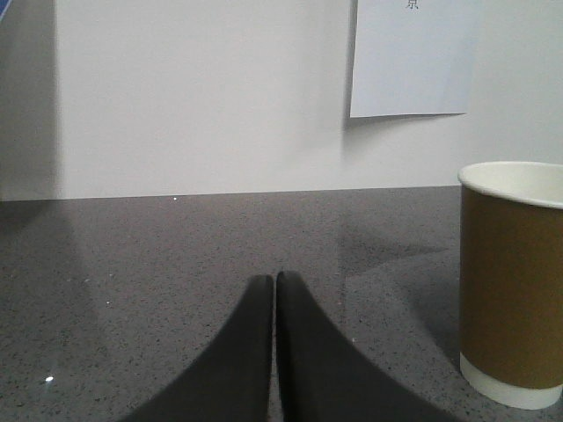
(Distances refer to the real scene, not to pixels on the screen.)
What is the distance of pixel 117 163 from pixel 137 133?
0.06 meters

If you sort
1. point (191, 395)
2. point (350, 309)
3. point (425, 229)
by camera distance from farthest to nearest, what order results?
1. point (425, 229)
2. point (350, 309)
3. point (191, 395)

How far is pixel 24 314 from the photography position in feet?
1.15

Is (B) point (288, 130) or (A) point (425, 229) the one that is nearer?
(A) point (425, 229)

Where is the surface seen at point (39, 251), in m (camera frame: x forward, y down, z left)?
(0.466, 0.064, 0.253)

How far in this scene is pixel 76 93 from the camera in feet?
2.02

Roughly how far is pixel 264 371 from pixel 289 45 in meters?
0.59

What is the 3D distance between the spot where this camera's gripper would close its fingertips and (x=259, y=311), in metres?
0.03

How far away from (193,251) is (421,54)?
0.42 meters

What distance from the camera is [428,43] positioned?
0.61 m

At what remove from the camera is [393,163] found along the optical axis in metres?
0.67

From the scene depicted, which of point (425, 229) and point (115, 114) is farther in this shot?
point (115, 114)

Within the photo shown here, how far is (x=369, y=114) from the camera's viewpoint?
0.60 metres

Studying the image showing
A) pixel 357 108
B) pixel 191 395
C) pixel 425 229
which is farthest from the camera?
pixel 357 108

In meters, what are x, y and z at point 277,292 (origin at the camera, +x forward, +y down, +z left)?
(0.104, 0.024, 0.000)

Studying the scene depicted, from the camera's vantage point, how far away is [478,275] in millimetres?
252

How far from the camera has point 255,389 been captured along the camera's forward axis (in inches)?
2.60

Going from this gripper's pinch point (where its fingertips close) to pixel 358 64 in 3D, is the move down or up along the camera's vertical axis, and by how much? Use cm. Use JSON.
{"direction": "up", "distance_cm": 19.6}

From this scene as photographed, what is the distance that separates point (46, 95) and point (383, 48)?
0.47m

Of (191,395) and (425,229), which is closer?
(191,395)

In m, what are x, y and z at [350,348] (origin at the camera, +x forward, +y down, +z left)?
(0.080, 0.029, -0.014)

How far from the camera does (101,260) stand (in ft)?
1.45

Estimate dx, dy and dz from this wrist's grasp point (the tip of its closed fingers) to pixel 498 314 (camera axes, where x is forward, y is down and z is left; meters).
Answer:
(0.128, 0.039, -0.124)

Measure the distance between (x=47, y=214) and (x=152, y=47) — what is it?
0.872ft

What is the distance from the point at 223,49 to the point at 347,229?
30.7 cm

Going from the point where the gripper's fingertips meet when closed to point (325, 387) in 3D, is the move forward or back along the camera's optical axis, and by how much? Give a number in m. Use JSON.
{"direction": "back", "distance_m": 0.053}

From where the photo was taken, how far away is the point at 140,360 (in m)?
0.29
